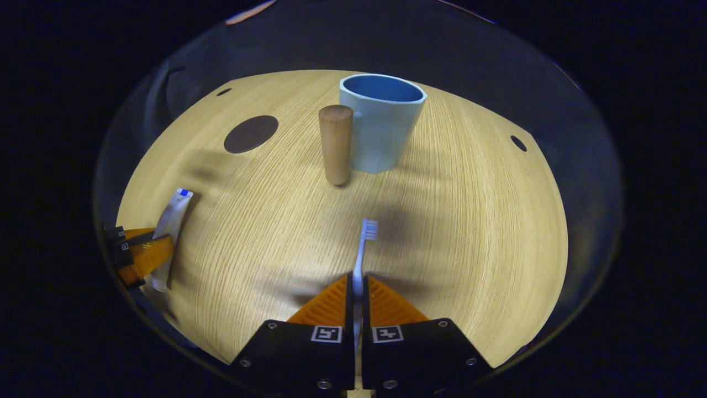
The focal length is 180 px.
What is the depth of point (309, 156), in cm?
19.7
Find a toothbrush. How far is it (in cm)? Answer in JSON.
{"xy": [359, 279], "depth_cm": 13.4}
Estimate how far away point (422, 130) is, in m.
0.234
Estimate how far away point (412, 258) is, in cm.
15.1
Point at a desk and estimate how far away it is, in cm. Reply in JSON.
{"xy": [469, 221], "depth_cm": 17.1}
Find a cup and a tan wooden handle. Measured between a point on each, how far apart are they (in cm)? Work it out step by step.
Cup: pixel (381, 124), depth ≈ 13.1 cm
Tan wooden handle: pixel (335, 143), depth ≈ 11.6 cm
Offset across the image ≈ 4.4 cm
Depth offset = 13.1 - 11.6 = 1.5 cm
Distance = √(offset across the image² + depth offset²) = √(4.4² + 1.5²) = 4.6 cm
